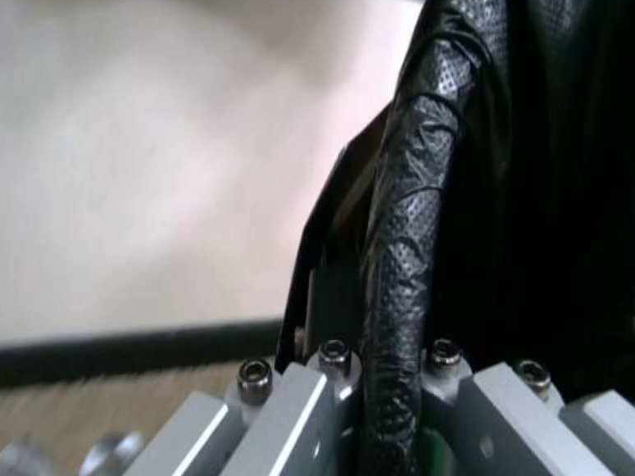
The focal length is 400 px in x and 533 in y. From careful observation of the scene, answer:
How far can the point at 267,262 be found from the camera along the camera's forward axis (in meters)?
0.495

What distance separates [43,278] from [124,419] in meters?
0.148

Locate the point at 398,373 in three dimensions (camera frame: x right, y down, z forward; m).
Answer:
(0.020, 0.025, 0.095)

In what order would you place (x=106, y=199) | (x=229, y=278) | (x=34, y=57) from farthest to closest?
(x=229, y=278), (x=106, y=199), (x=34, y=57)

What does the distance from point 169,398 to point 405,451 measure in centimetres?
46.2

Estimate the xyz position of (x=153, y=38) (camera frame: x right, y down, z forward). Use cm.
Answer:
(-14.2, -13.1, 35.5)

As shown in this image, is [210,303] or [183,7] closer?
[183,7]

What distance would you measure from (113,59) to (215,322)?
0.256m

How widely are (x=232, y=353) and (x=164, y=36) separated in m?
0.307

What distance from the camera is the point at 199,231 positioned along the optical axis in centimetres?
44.9

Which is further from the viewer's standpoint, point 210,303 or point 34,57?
point 210,303

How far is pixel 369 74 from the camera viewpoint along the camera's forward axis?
17.39 inches

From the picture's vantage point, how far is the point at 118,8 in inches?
13.27

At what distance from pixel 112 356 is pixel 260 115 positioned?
279 millimetres

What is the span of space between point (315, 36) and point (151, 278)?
26.6 centimetres

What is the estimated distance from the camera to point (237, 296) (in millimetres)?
502

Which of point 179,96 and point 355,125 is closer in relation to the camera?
point 179,96

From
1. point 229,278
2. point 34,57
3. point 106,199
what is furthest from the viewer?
point 229,278

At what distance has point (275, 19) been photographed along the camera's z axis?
38.5 centimetres

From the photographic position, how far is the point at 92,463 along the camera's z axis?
1.391 ft

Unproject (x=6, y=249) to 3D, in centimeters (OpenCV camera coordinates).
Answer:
(-29.5, 0.8, 38.6)

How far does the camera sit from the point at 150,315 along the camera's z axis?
472 mm

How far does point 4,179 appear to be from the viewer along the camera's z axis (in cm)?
36.1
